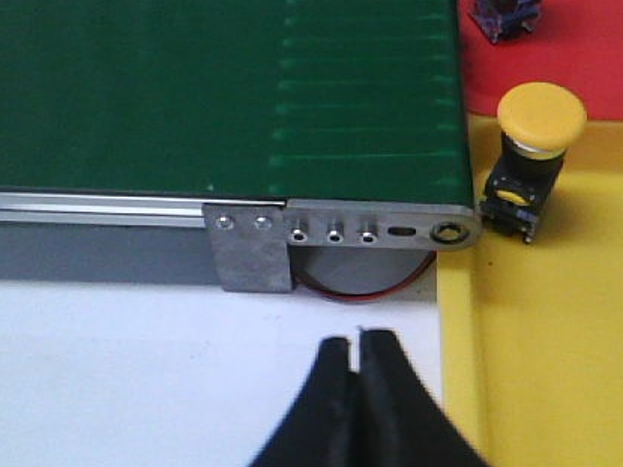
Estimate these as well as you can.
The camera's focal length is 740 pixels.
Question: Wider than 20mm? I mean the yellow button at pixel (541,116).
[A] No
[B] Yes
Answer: B

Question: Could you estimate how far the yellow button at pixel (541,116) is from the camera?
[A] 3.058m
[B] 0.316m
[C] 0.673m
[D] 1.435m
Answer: B

